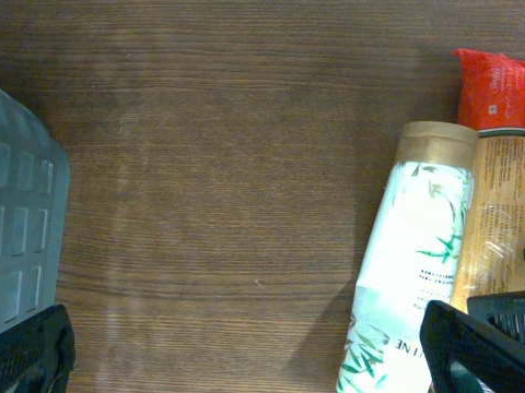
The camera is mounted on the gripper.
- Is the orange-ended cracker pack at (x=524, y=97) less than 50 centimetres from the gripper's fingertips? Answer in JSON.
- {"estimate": true}
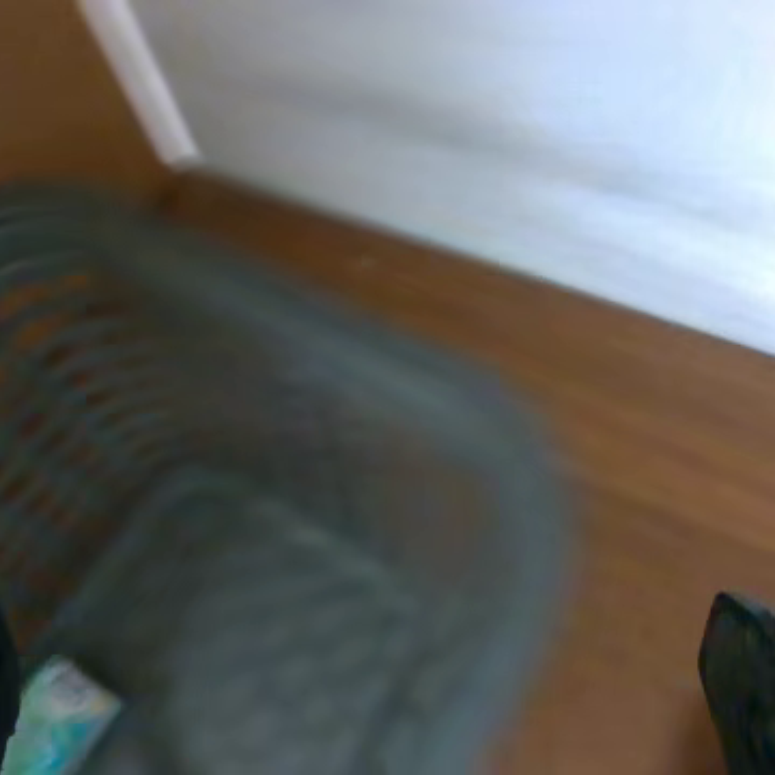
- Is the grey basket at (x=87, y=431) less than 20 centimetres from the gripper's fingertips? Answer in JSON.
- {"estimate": false}
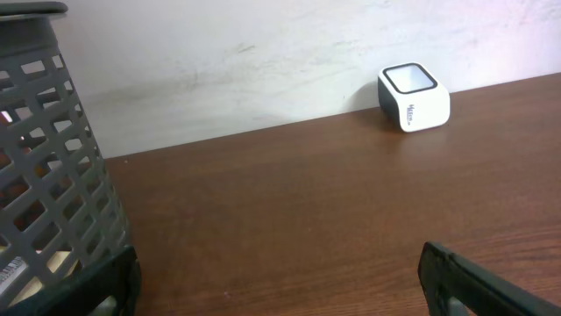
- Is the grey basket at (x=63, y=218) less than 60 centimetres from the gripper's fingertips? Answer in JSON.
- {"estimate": true}
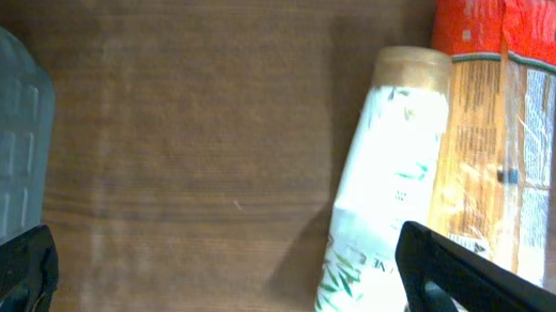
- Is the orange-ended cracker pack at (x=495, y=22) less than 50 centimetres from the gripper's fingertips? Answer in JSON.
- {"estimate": true}
